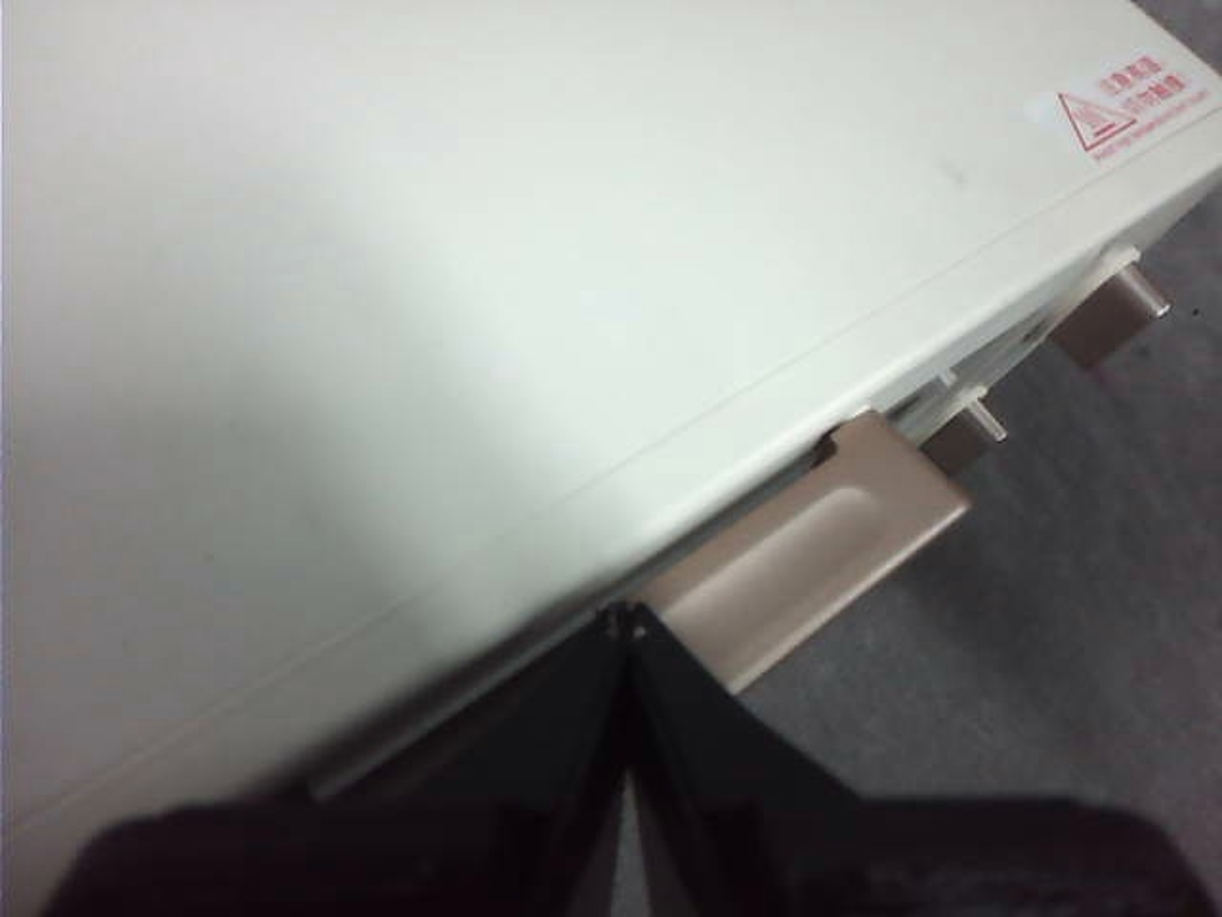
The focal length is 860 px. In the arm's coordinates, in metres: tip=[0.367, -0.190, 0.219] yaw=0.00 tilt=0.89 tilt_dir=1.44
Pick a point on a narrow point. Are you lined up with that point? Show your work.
Narrow point: pixel (621, 633)
Where the gripper would land if it went straight down: (623, 684)
Gap right in the image ≈ -0.003 m
Gap up in the image ≈ 0.003 m
Image right, in the arm's axes = (cos(yaw), sin(yaw)) = (cos(0.00), sin(0.00)) = (1.000, 0.000)
Image up, in the arm's axes = (-sin(yaw), cos(yaw)) = (0.000, 1.000)
Move = gap right × image right + gap up × image up = -0.003 × (1.000, 0.000) + 0.003 × (0.000, 1.000) = (-0.003, 0.003) m
Target = tip + move = (0.367, -0.190) + (-0.003, 0.003) = (0.364, -0.187) m
Length of the move = √((-0.003)² + 0.003²) = 0.004 m
Lined up (within 0.02 m)? 0.004 < 0.02, so yes
